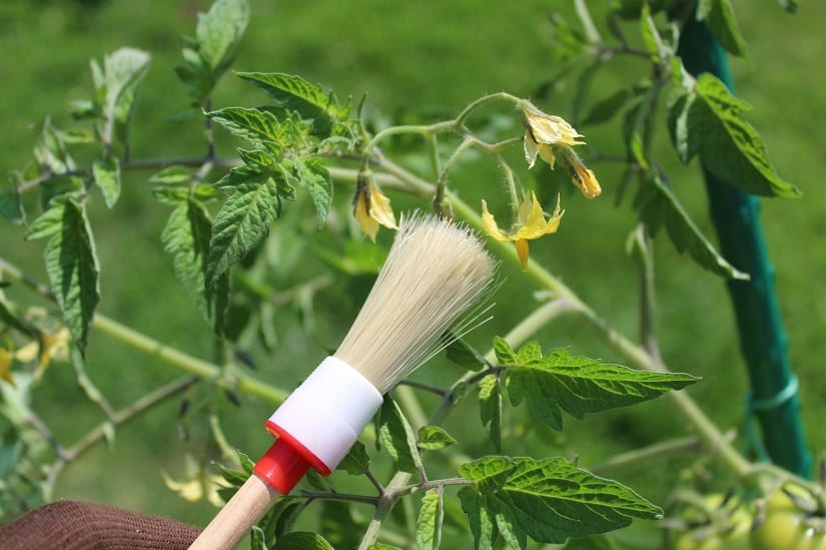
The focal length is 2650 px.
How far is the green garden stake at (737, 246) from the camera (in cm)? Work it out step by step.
Opposite edges: (696, 20), (789, 470)
Real size ~ 16.3 cm
Size in pixels = sqrt((789 - 696)**2 + (470 - 20)**2) = 460 px
Depth = focal length * real size / size in pixels = 2650 * 16.3 / 460 = 93.9 cm
